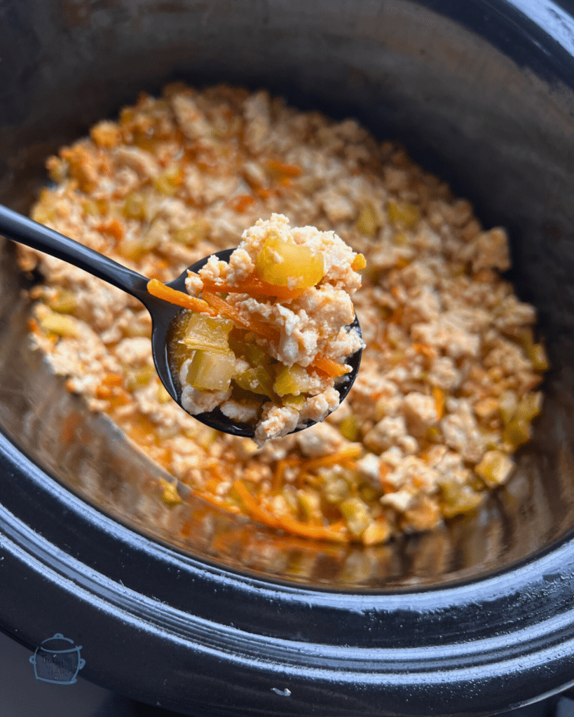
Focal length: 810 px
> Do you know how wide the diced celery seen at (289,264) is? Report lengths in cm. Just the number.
1.2
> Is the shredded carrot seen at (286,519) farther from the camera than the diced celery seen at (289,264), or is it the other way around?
shredded carrot
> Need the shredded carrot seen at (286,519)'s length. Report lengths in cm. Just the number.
4.6
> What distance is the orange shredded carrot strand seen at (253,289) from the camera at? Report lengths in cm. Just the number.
23.2
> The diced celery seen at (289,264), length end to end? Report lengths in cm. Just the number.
2.0
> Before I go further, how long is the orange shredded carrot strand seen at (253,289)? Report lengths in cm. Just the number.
2.9
